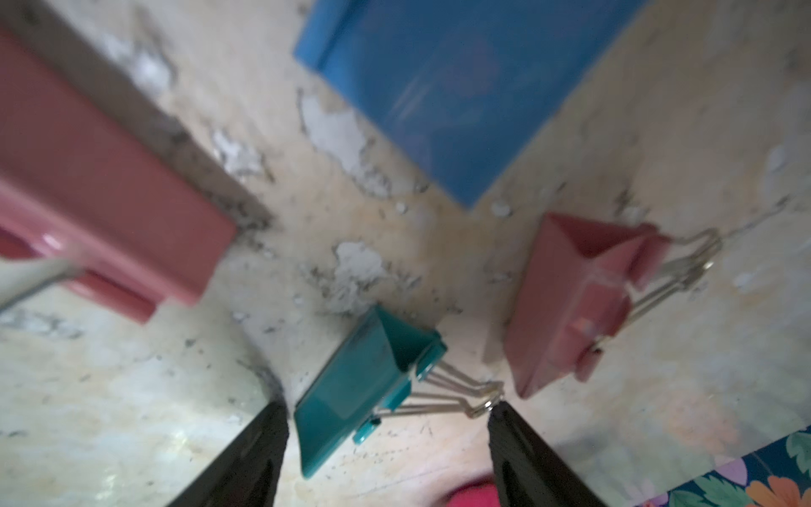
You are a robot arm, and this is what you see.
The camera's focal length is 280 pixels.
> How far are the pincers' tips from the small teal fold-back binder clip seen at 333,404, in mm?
25
